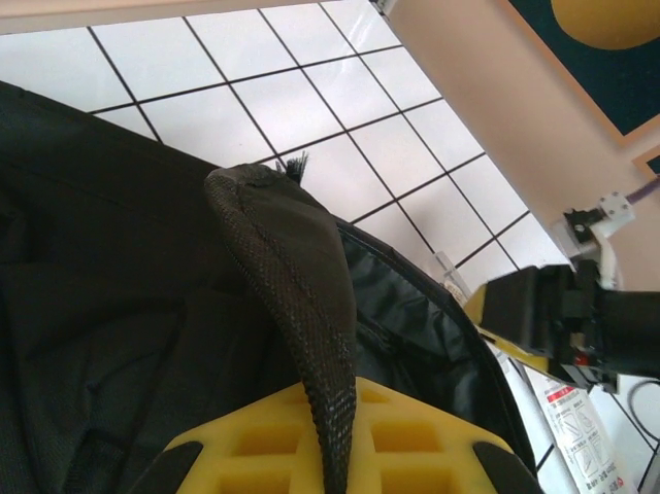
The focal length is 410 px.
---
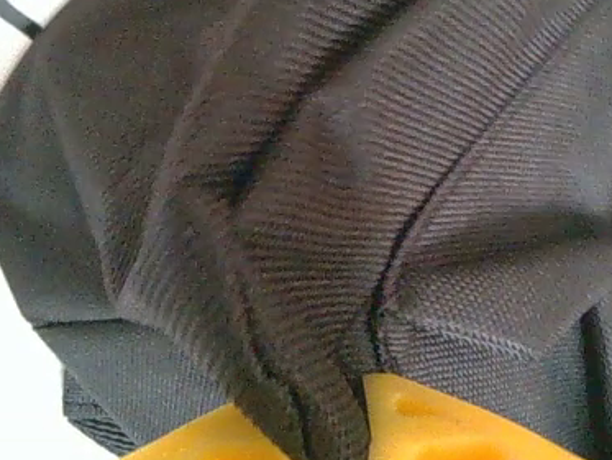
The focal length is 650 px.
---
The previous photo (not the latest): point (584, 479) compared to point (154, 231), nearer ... point (154, 231)
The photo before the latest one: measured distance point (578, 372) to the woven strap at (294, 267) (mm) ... 278
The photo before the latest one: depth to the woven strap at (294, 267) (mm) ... 75
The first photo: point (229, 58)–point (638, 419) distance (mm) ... 629
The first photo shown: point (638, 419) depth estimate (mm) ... 474
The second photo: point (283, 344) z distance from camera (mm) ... 76
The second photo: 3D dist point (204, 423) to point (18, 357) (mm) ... 96
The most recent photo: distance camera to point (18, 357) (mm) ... 157
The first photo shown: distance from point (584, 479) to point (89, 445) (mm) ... 438
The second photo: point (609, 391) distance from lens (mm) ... 146
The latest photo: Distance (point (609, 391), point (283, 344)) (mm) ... 103
